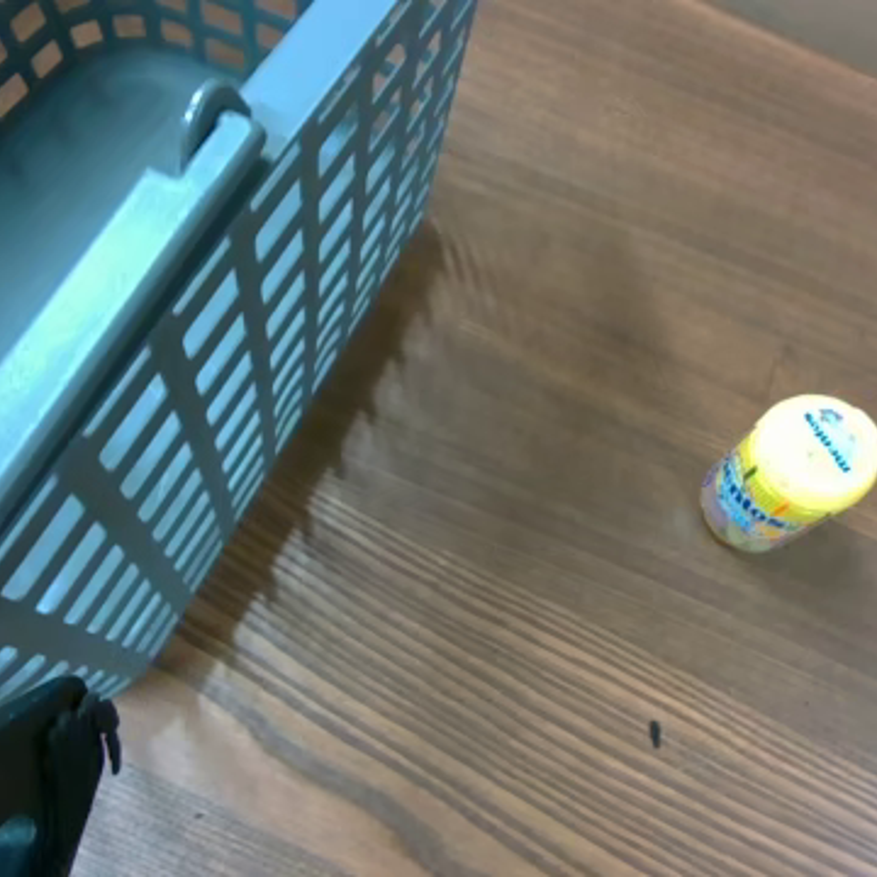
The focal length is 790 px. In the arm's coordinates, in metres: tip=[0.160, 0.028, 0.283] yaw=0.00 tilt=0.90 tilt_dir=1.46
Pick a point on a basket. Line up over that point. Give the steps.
Basket: pixel (71, 205)
Going straight down, the gripper lands at: (402, 784)
Offset right in the picture ≈ -0.201 m
Offset up in the picture ≈ 0.292 m
Picture right, in the arm's axes = (cos(yaw), sin(yaw)) = (cos(0.00), sin(0.00)) = (1.000, 0.000)
Picture up, in the arm's axes = (-sin(yaw), cos(yaw)) = (0.000, 1.000)
Move = offset right * picture right + offset up * picture up = -0.201 * (1.000, 0.000) + 0.292 * (0.000, 1.000) = (-0.201, 0.292) m
Target = tip + move = (0.160, 0.028) + (-0.201, 0.292) = (-0.041, 0.320) m
Length of the move = sqrt((-0.201)^2 + 0.292^2) = 0.354 m
Lined up before the move (within 0.02 m)? 0.354 >= 0.02, so no
